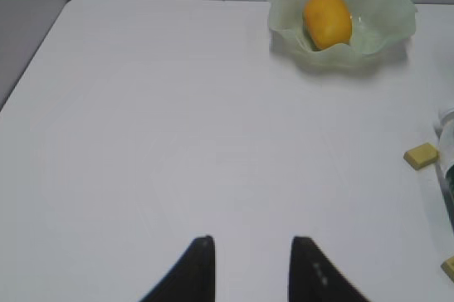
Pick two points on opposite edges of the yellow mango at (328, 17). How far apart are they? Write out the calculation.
Real size ≈ 6.4 cm
Opposite edges: (304, 25), (348, 12)
Size in pixels = √((348 - 304)² + (25 - 12)²) = 46 px
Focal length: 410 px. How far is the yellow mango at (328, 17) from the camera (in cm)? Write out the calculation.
Depth = focal length × real size / size in pixels = 410 × 6.4 / 46 = 57.0 cm
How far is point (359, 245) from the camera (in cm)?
38.7
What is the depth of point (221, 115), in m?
0.50
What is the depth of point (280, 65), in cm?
56.9
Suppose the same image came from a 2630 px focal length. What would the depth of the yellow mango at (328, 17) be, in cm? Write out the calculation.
Depth = focal length × real size / size in pixels = 2630 × 6.4 / 46 = 365.9 cm
